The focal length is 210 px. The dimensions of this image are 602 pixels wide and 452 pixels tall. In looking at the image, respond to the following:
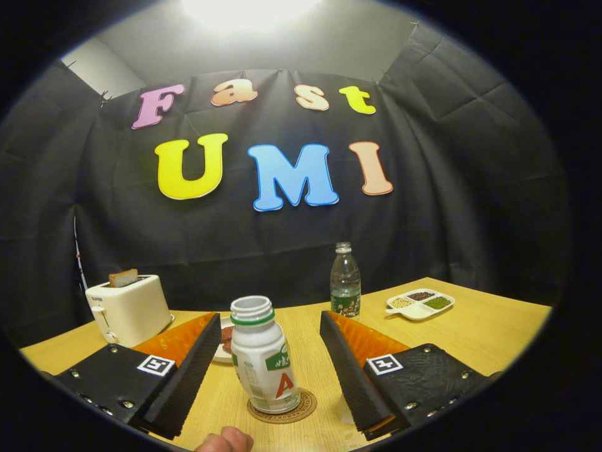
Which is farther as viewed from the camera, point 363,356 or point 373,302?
point 373,302

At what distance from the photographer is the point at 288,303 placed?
2.413 ft

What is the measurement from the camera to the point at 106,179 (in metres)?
0.552

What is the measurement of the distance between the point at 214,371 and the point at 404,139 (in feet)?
4.147

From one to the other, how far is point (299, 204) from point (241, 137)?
0.411 meters

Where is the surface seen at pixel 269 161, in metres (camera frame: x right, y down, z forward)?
(-0.121, -0.297, 0.784)

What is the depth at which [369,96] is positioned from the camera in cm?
98.5

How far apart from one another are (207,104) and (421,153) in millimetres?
1101

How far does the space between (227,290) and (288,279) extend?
23.0 cm

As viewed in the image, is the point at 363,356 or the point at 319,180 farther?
the point at 319,180

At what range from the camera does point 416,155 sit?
0.895m

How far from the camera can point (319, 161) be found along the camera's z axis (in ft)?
2.749

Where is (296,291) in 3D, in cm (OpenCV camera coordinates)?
(-1.3, 28.5, 74.8)

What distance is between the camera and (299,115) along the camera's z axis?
852 millimetres

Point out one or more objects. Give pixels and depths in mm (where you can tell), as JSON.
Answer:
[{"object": "wooden table", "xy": [482, 333]}, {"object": "white uncapped juice bottle", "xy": [264, 358]}, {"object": "plate", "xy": [225, 343]}, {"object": "clear water bottle", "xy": [345, 280]}, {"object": "white toaster", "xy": [130, 308], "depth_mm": 266}, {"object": "round cork coaster", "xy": [306, 404]}]

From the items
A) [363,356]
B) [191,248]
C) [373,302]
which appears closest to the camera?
[363,356]

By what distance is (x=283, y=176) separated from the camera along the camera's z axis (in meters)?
0.791

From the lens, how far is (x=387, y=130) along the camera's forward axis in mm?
951
